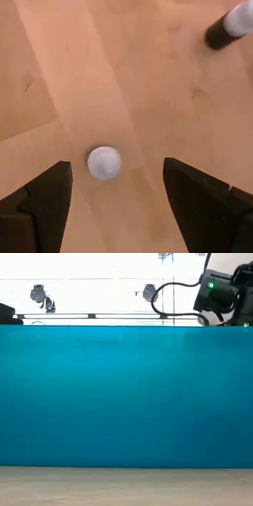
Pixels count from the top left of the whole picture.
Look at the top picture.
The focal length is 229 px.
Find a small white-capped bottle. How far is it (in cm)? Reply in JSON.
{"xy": [104, 163], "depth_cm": 11.3}
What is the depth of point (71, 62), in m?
0.154
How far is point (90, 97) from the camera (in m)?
0.154
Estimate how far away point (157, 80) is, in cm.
15.8
